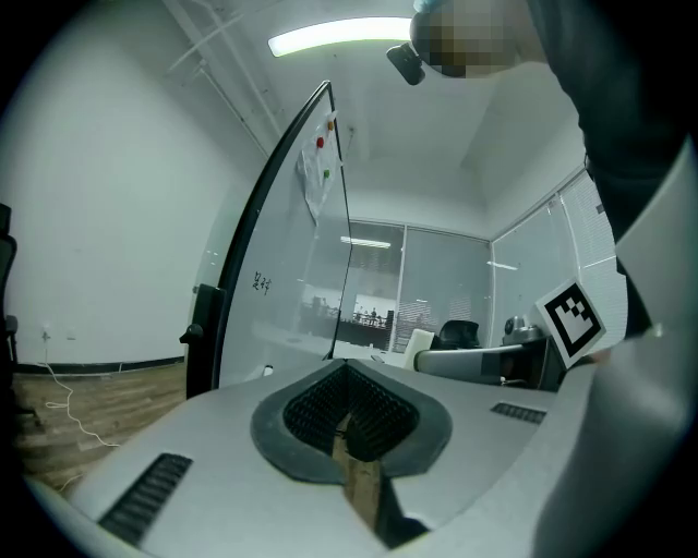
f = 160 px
Input: What's the range from the camera to pixel x=445, y=203?
Output: 6.5ft
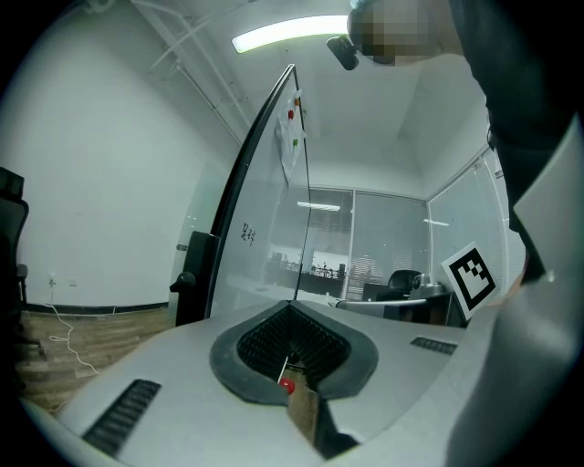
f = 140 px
Input: What's the range from the camera to pixel x=399, y=148?
Output: 6.1ft
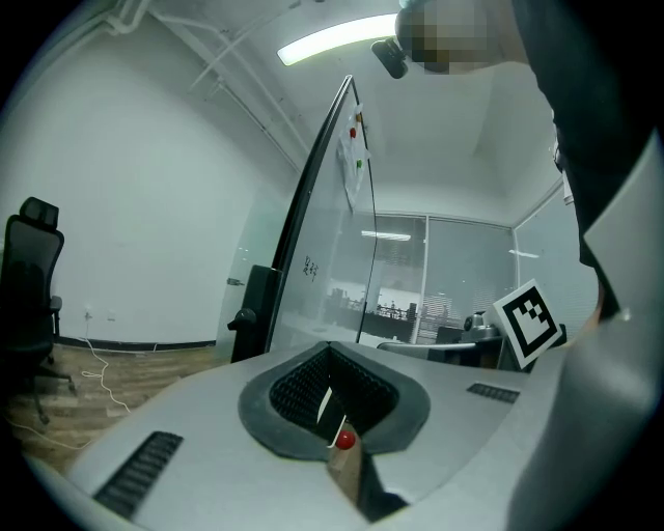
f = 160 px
Input: What's the range from the camera to pixel x=372, y=343?
Output: 5.7ft
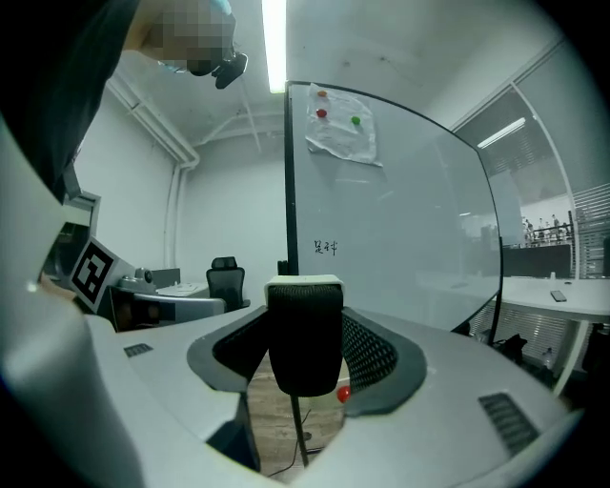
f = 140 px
Input: What's the range from the camera to pixel x=430, y=305?
Output: 1.1ft
